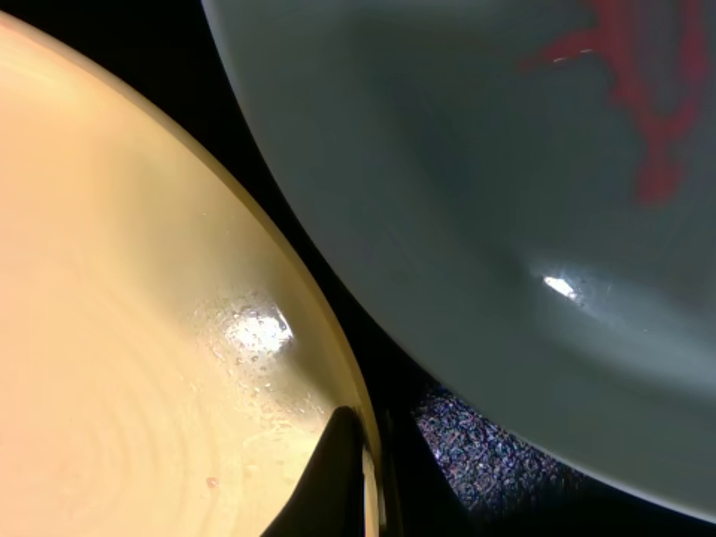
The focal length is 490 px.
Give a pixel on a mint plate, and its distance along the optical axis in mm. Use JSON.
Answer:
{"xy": [558, 194], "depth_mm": 78}

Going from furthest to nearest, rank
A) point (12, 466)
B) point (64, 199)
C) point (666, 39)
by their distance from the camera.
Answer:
point (12, 466) → point (64, 199) → point (666, 39)

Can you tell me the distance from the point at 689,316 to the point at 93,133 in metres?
0.109

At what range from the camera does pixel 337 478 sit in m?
0.067

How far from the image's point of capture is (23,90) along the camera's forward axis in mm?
87

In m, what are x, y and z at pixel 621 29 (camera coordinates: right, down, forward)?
(0.037, -0.034, 0.068)

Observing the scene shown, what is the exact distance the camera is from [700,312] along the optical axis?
0.264ft

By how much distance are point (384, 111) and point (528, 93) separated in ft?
0.073

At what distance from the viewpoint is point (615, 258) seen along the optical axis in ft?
0.262

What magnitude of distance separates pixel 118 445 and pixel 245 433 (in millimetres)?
32

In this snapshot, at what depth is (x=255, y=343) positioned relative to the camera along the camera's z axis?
9.7 centimetres

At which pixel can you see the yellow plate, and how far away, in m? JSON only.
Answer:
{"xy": [79, 299], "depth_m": 0.100}

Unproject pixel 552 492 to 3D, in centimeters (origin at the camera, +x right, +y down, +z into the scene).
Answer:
(4.2, 4.8, 10.3)

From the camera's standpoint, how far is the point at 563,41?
0.070 m

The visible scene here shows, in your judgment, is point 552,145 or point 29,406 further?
point 29,406

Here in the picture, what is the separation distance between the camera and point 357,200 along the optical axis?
0.075 m

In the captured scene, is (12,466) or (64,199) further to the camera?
(12,466)

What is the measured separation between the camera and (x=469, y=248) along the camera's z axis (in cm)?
8.1

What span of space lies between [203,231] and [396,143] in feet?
0.132
